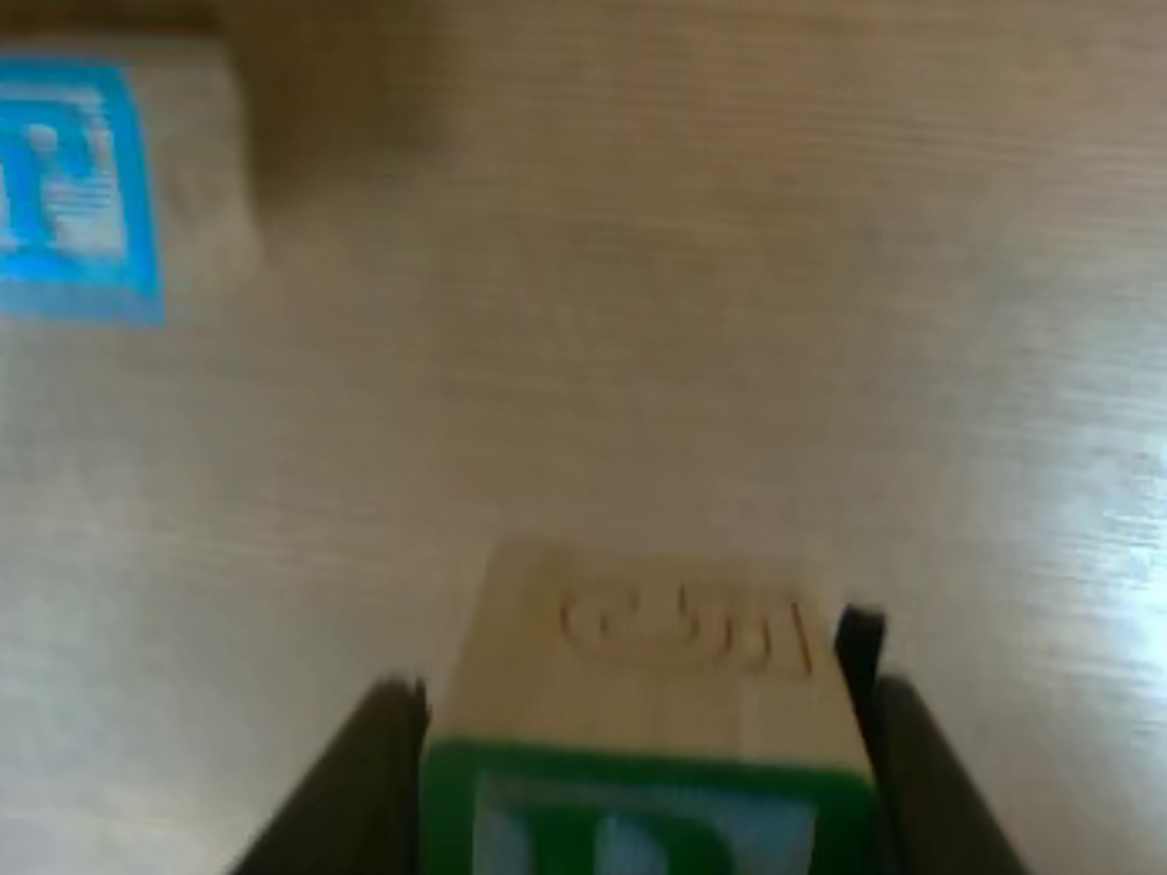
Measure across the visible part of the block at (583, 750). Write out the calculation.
Real span ≈ 2.9 cm
Edge pixels: (427, 750), (863, 750)
Span in the image = 863 - 427 = 436 px
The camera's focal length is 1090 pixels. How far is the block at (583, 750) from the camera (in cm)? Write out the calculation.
Depth = focal length · real span / span in the image = 1090 · 2.9 / 436 = 7.2 cm
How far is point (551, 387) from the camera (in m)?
0.179
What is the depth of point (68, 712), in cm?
22.0
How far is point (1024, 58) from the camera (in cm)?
15.1
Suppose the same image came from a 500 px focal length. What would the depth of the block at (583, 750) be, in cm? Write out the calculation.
Depth = focal length · real span / span in the image = 500 · 2.9 / 436 = 3.3 cm
